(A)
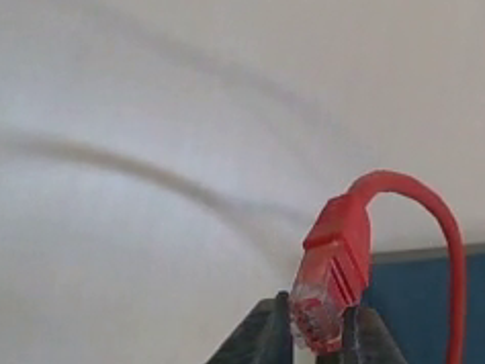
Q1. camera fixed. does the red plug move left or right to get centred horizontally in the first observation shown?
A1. Left

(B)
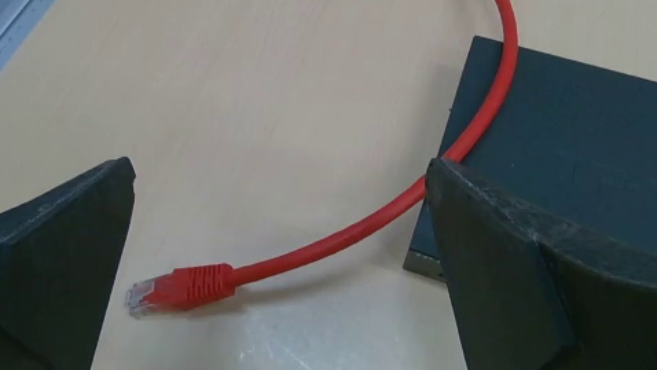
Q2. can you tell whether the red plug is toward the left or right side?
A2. Left

